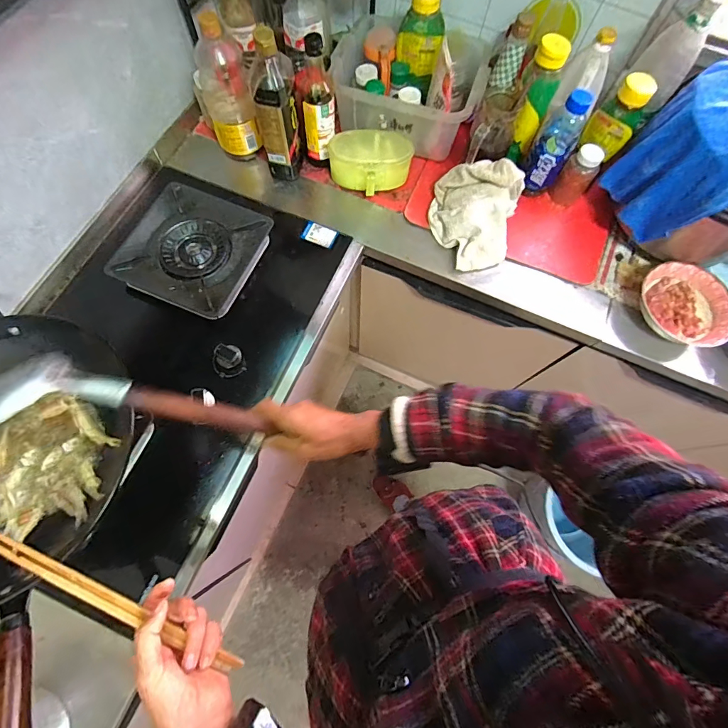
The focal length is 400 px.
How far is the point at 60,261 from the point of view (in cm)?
68.3

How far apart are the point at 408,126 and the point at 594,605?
0.817m

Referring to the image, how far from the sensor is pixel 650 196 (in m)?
0.685

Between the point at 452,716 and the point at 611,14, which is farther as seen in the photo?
the point at 611,14

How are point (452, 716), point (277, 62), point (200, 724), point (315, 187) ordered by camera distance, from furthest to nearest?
point (315, 187), point (277, 62), point (200, 724), point (452, 716)

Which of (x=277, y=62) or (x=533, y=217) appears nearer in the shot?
(x=277, y=62)

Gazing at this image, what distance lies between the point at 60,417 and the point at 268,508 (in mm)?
762

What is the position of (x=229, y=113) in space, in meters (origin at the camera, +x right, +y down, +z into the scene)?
(-0.260, -0.483, 0.742)

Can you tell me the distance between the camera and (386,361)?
1415 millimetres

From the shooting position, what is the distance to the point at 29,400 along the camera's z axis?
0.379m

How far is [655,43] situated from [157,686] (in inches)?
41.82

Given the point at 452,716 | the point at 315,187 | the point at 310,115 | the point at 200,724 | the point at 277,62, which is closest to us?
the point at 452,716

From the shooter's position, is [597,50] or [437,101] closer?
[597,50]

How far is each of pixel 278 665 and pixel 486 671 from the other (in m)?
1.132

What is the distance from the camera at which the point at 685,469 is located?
266 millimetres

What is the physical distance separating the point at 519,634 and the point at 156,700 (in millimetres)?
281

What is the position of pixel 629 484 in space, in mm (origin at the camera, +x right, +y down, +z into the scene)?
(176, 79, 267)

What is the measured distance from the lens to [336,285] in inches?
29.86

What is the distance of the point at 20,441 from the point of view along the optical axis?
57.4 cm

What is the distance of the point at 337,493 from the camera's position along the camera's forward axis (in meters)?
1.280

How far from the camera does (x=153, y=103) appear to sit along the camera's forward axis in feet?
2.391

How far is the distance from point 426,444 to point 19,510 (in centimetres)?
54.6

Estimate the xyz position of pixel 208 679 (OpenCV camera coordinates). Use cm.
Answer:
(-13.2, 26.7, 34.9)
